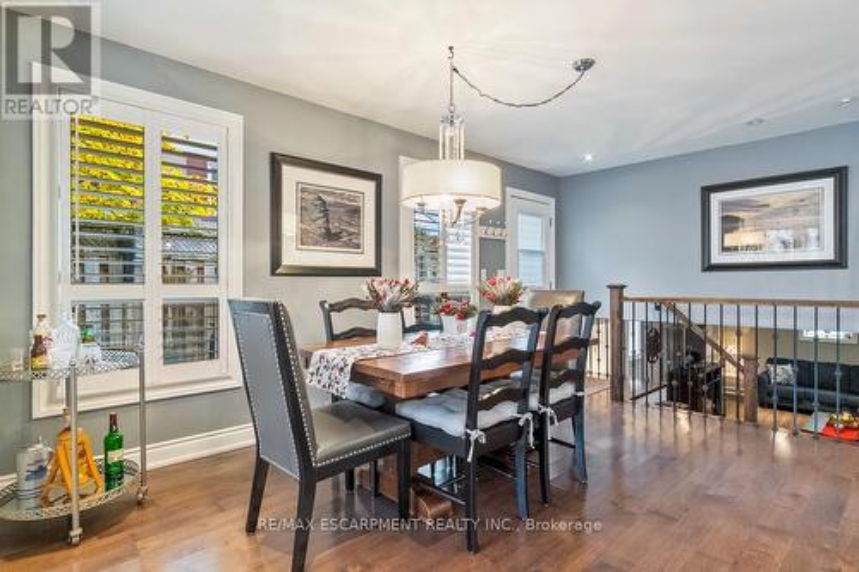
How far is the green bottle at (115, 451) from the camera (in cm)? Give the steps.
Endpoints: (113, 412), (114, 488)
True span: about 38.4 cm
Span in the image = sqrt((114 - 113)^2 + (488 - 412)^2) = 76 px
Focal length: about 440 px
Depth = focal length * true span / span in the image = 440 * 38.4 / 76 = 222.3 cm
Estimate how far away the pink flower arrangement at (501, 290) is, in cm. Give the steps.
Endpoints: (478, 288), (525, 290)
True span: about 28.7 cm
Span in the image = sqrt((525 - 478)^2 + (290 - 288)^2) = 47 px
Depth = focal length * true span / span in the image = 440 * 28.7 / 47 = 268.7 cm
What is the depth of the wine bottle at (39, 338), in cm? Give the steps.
Endpoints: (43, 313), (38, 371)
True span: about 26.7 cm
Span in the image = sqrt((43 - 38)^2 + (371 - 313)^2) = 58 px
Depth = focal length * true span / span in the image = 440 * 26.7 / 58 = 202.6 cm
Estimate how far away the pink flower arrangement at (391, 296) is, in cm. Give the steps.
Endpoints: (364, 289), (418, 289)
True span: about 27.6 cm
Span in the image = 418 - 364 = 54 px
Depth = focal length * true span / span in the image = 440 * 27.6 / 54 = 224.9 cm
